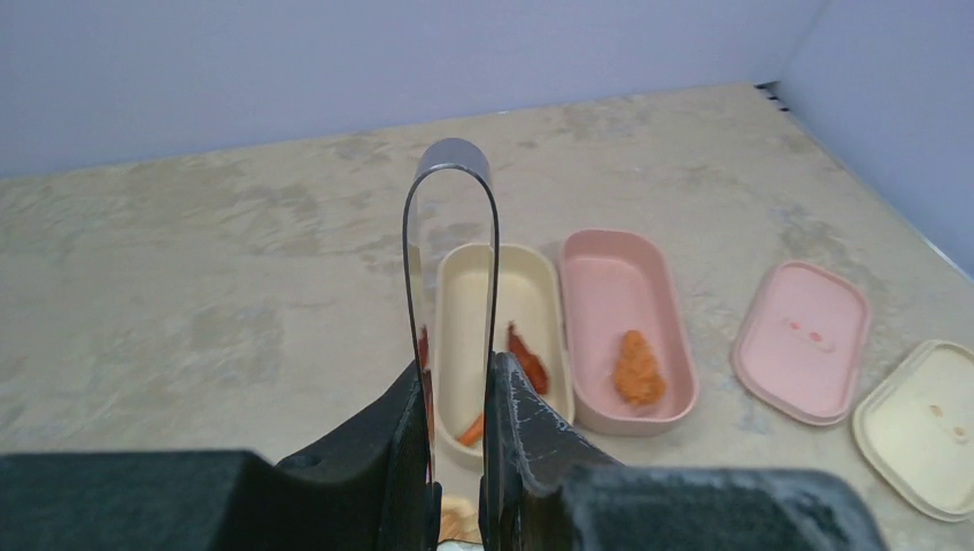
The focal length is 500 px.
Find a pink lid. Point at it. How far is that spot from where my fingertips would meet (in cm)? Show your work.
Where the fingertips would meet: at (467, 361), depth ≈ 14.8 cm
Pink lid: at (805, 340), depth ≈ 46.3 cm
Forward = object depth − fingertip depth = 46.3 − 14.8 = 31.5 cm
Right of the fingertips ≈ 30.2 cm
Down from the fingertips ≈ 3.3 cm
Straight-line distance = √(forward² + right² + down²) = √(31.5² + 30.2² + 3.3²) = 43.8 cm
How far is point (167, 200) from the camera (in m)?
0.490
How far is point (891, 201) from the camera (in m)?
0.657
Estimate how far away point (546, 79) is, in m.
0.626
